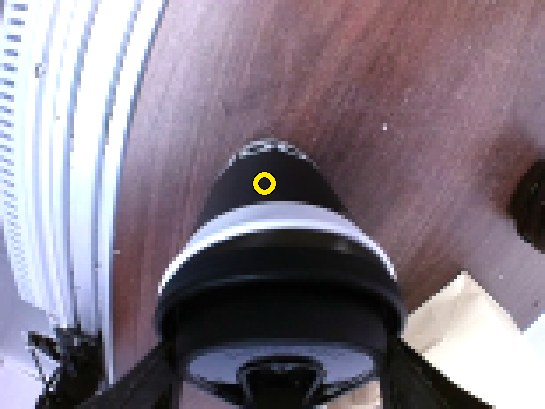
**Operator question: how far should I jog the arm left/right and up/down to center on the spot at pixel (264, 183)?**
6 mm left and 51 mm up in the tool frame.

